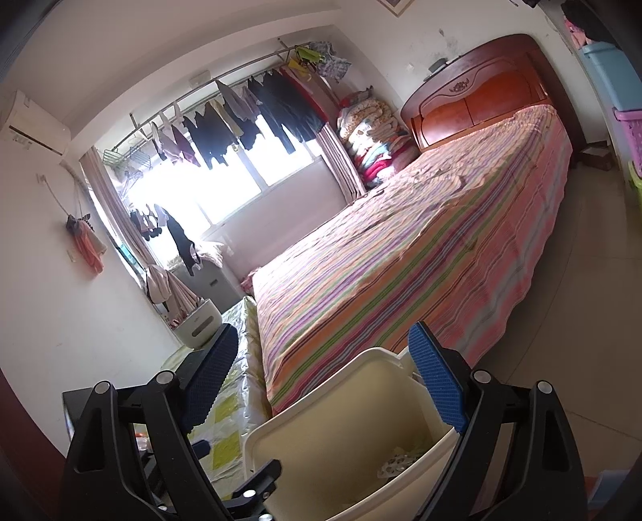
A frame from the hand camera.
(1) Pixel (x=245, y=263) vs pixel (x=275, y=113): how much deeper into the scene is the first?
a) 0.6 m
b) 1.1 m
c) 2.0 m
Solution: a
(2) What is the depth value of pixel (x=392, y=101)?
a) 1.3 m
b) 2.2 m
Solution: b
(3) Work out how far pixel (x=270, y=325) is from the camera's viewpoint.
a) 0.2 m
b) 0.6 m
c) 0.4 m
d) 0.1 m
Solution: b
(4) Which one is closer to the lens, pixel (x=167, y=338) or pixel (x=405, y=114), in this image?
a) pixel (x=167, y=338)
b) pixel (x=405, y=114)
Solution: a
